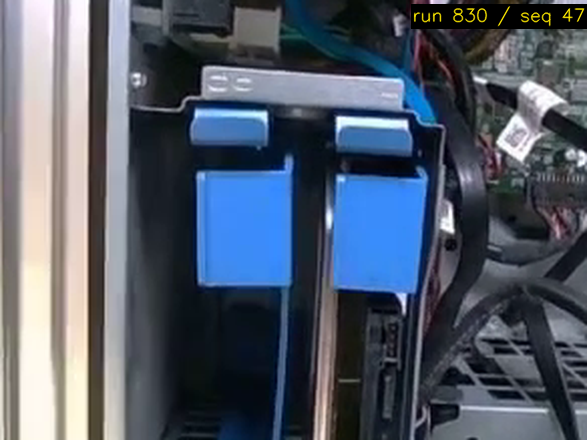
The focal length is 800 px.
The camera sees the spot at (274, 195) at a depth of 17.6 cm.
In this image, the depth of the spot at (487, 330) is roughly 32.4 cm.
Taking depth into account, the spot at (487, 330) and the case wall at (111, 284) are 19.9 cm apart.
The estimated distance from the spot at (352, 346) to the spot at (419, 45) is 9.3 cm.
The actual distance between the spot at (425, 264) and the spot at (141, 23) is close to 8.2 cm.
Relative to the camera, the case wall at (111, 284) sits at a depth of 16.7 cm.
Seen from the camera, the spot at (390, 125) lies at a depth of 17.2 cm.
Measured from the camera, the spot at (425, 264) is 18.2 cm away.
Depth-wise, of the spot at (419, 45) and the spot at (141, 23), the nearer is the spot at (141, 23).
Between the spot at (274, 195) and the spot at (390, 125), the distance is 3.0 cm.
